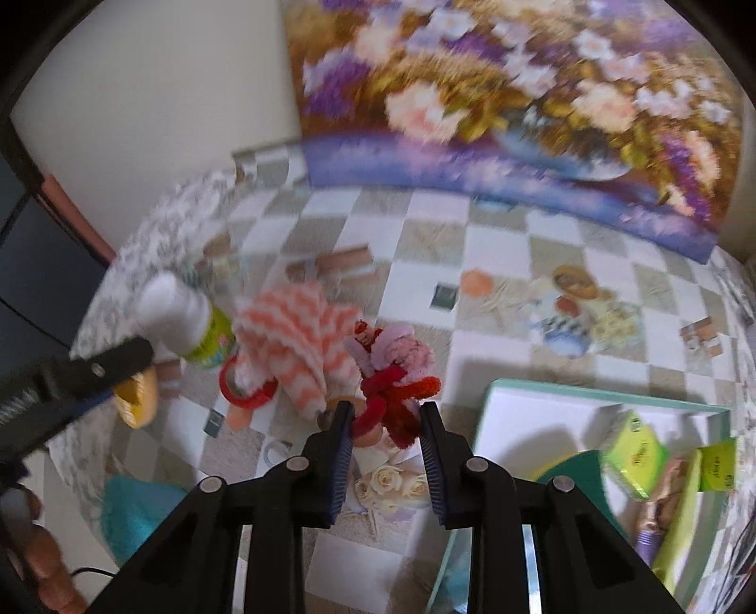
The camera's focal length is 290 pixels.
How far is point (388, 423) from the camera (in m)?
0.12
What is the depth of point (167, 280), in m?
0.18
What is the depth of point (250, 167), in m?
0.39
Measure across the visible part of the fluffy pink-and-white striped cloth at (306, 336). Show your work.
True size: about 10.4 cm
Edge pixels: (262, 292), (355, 387)
Size in the image = sqrt((355 - 262)^2 + (387 - 292)^2) = 133 px
